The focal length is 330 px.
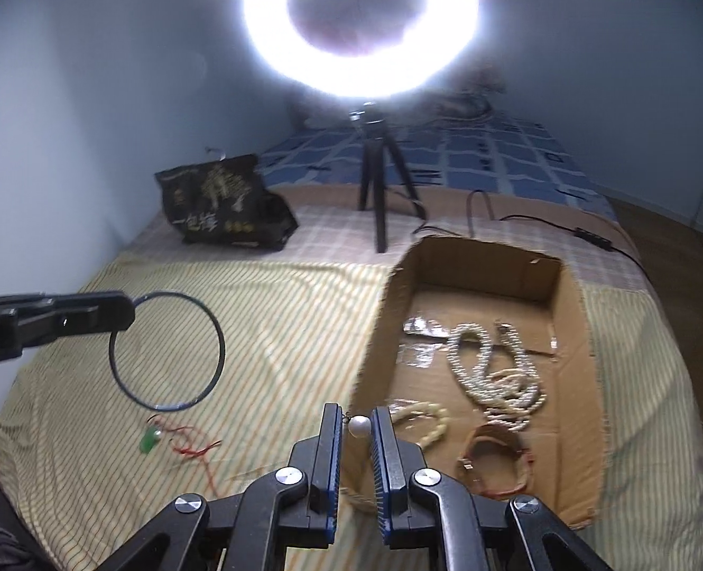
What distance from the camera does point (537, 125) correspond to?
1155mm

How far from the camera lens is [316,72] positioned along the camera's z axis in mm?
343

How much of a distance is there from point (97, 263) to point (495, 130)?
1.258 m

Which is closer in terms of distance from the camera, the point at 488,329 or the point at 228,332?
the point at 488,329

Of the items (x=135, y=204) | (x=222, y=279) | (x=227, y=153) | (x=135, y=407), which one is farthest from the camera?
(x=227, y=153)

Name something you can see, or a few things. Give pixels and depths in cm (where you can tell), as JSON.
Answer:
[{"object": "cream bead bracelet", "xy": [428, 417]}, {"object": "red cord", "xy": [178, 439]}, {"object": "small pearl earring", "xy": [361, 426], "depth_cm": 11.8}, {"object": "brown watch", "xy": [494, 458], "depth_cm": 20.2}, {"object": "cardboard box", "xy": [380, 332], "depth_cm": 25.3}, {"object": "bangle", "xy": [218, 351]}]

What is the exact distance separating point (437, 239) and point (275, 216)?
9.47 inches

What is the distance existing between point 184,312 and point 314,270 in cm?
17.9

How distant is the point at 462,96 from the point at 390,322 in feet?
3.276

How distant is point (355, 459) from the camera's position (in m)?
0.200

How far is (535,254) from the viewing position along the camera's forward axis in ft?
0.967

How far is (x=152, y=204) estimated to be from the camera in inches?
25.42

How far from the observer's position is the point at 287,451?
0.766 feet

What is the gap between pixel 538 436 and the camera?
208mm

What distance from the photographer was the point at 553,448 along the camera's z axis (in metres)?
0.198

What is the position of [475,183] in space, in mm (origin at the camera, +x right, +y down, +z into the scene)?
(258, -219, 626)

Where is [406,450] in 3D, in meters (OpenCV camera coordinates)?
(0.017, 0.050, 0.090)

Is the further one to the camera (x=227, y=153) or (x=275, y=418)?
(x=227, y=153)
